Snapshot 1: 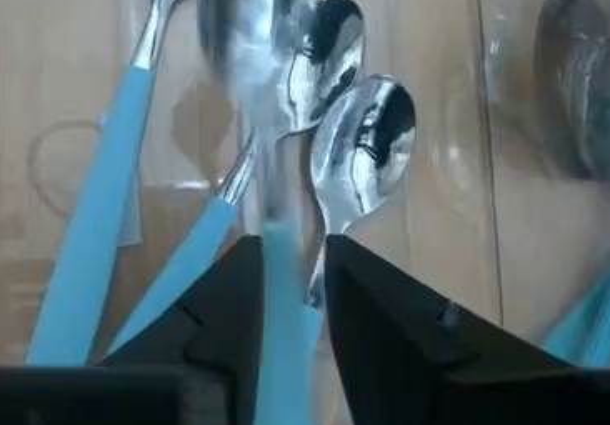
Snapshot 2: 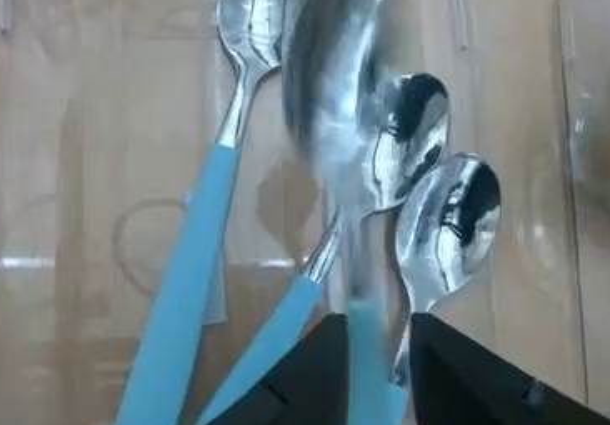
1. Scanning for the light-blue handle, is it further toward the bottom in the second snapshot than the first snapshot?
yes
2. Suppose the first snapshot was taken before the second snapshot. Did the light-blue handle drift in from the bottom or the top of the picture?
the top
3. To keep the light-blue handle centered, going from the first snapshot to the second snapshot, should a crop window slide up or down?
down
